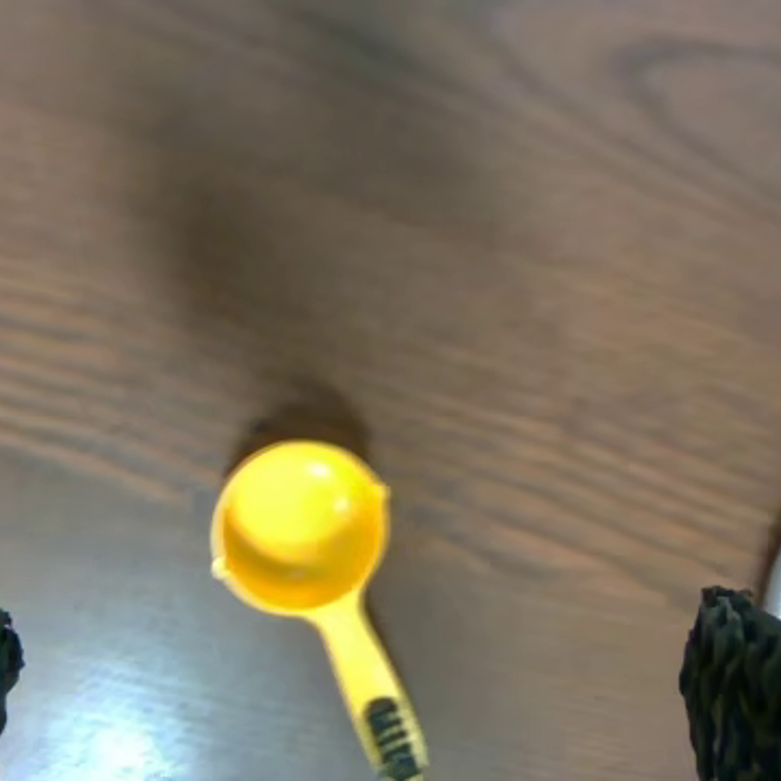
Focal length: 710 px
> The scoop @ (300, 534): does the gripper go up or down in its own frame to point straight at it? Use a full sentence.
In the gripper's own frame, the vertical direction toward the scoop @ (300, 534) is down.
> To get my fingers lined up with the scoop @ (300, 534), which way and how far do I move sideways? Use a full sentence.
The lateral shift required before the jaws line up with the scoop @ (300, 534) is 2.3 centimetres to the left.
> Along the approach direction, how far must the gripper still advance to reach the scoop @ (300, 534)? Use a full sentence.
The remaining forward travel before the fingers are even with the scoop @ (300, 534) is 16.5 centimetres.
